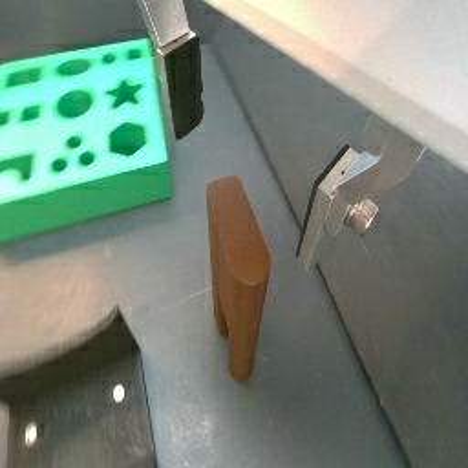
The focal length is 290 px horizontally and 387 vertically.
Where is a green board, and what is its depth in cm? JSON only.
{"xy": [81, 132], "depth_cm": 36.4}
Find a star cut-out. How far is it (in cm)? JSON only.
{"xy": [125, 94], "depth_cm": 41.4}
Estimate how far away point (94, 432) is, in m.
0.250
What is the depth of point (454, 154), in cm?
6.4
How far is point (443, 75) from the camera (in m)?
0.062
